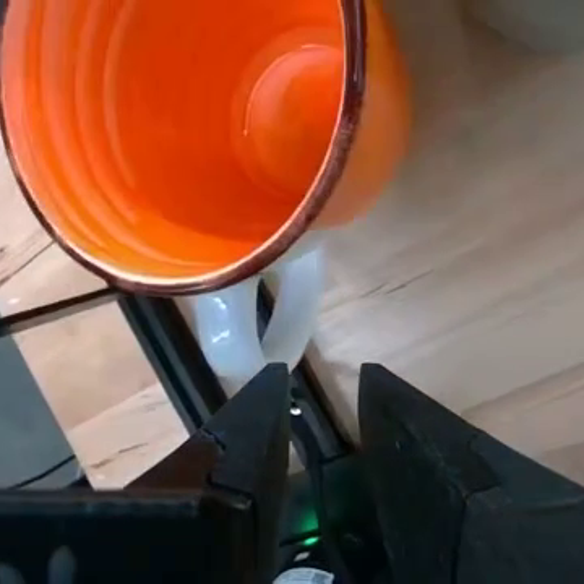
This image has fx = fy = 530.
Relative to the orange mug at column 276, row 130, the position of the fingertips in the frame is lower.
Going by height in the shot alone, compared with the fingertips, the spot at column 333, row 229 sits higher.
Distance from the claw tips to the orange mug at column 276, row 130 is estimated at 0.123 metres.
